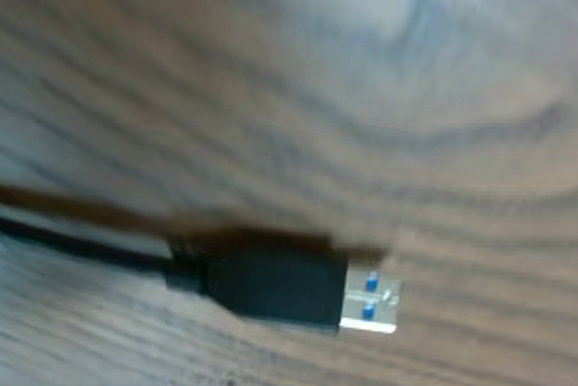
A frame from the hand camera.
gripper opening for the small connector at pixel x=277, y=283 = 1.7 centimetres
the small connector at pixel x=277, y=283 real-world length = 5.3 centimetres
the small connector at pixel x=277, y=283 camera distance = 13.7 centimetres
